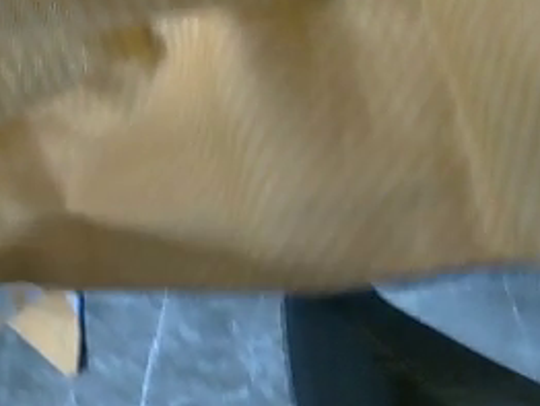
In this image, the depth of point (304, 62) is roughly 0.114 metres.
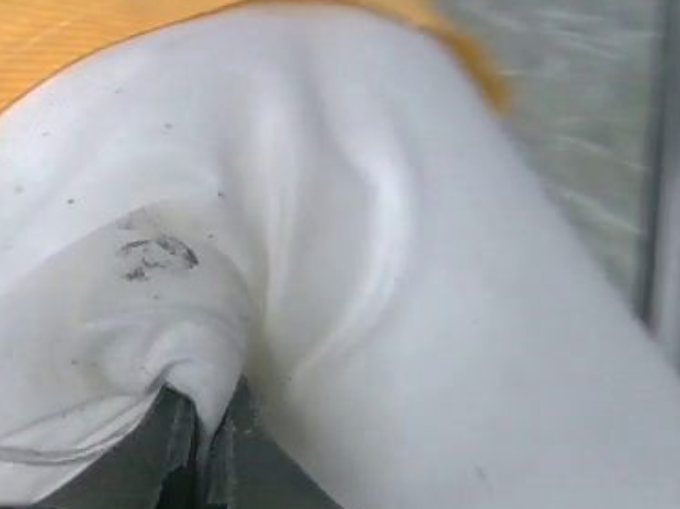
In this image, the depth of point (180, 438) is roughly 0.101 metres.
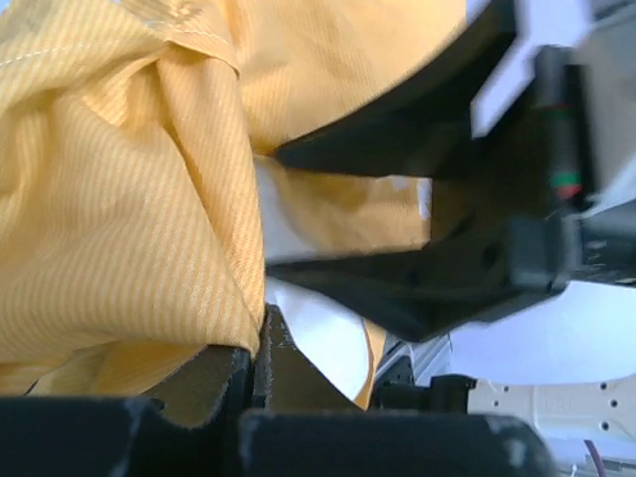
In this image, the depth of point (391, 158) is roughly 0.234 metres.
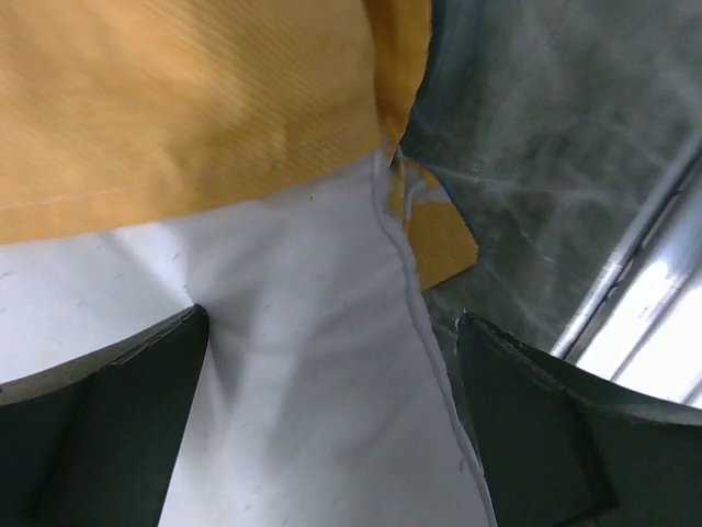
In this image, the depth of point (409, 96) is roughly 0.173 metres.
